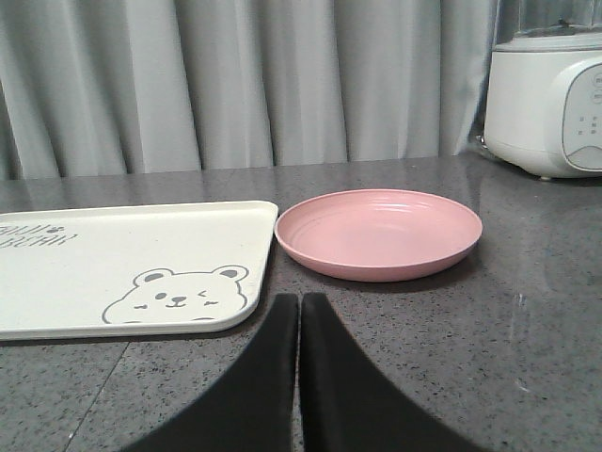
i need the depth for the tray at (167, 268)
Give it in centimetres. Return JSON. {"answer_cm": 44.6}
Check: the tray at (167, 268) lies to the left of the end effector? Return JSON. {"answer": true}
